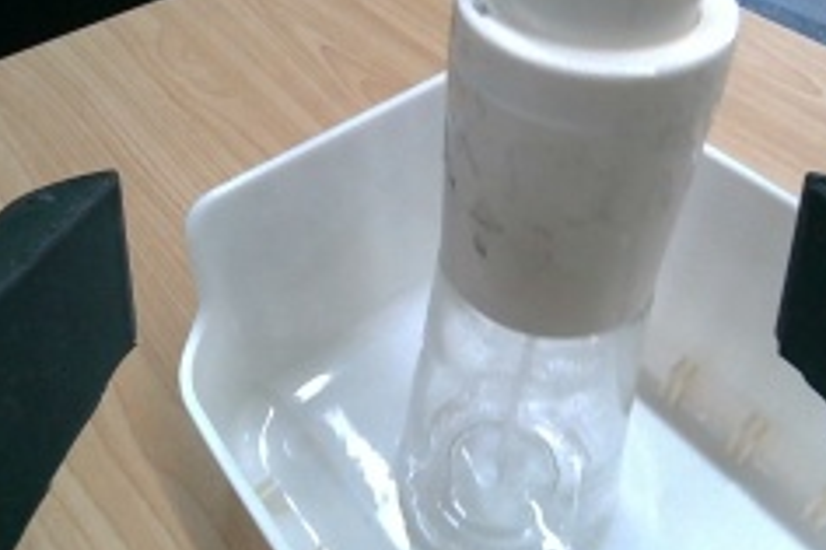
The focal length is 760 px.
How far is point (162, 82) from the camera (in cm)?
38.8
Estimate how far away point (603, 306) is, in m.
0.138
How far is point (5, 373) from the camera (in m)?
0.067
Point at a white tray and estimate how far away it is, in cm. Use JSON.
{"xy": [761, 495], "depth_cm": 22.2}
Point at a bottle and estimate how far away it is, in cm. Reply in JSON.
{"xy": [596, 12], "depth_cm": 10.6}
